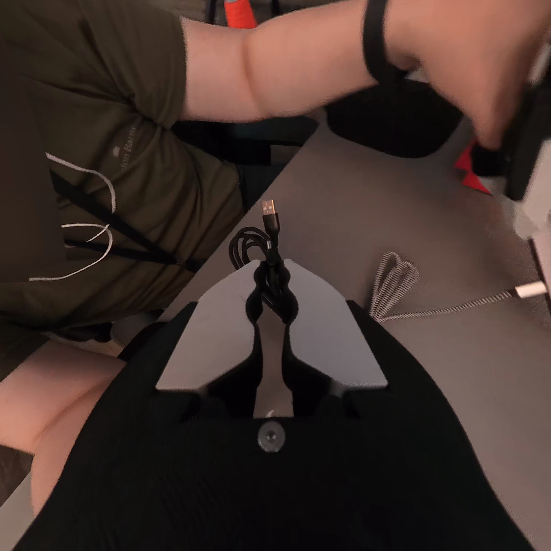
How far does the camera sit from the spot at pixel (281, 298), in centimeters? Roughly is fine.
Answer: About 14 cm.
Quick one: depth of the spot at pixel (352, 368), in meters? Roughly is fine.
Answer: About 0.07 m.
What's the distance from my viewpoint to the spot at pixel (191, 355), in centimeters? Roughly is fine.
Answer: About 7 cm.
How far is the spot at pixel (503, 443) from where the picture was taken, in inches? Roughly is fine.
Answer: About 8 in.
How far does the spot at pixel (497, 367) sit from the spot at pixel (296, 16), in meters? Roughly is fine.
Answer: About 0.40 m.
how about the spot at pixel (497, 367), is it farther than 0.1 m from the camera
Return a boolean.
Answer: True
